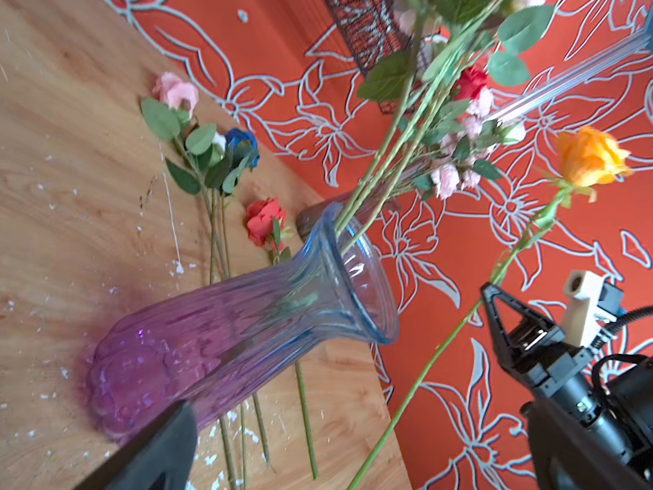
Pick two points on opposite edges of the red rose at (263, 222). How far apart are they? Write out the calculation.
Actual span: about 6.3 cm
Opposite edges: (247, 227), (285, 217)
Apparent span = sqrt((285 - 247)^2 + (227 - 217)^2) = 39 px
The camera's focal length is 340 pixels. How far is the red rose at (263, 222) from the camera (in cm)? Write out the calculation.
Depth = focal length * actual span / apparent span = 340 * 6.3 / 39 = 54.9 cm
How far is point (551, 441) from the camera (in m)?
0.077
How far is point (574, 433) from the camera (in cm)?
7.6
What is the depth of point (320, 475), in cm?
45.5
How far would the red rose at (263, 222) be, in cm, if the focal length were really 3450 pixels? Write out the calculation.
Depth = focal length * actual span / apparent span = 3450 * 6.3 / 39 = 557.3 cm
